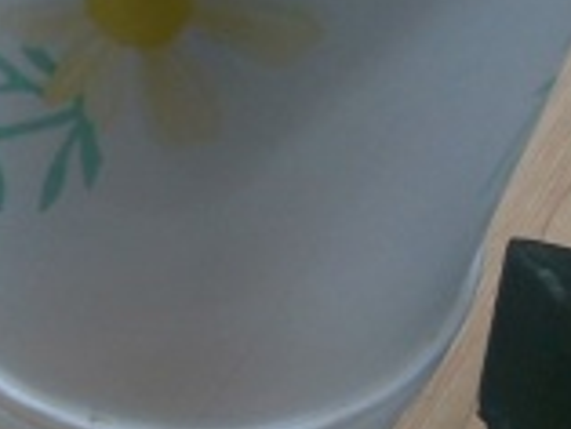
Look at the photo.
i need the depth for the spot at pixel (380, 238)
(Unit: centimeters) Roughly is fine.

7 cm

Is the separation between the spot at pixel (5, 394) and the camera under 10 cm? (Y/N)

Y

What's the distance from my viewpoint to the spot at pixel (350, 372)? (Unit: centimeters) Roughly is fine.

7 cm

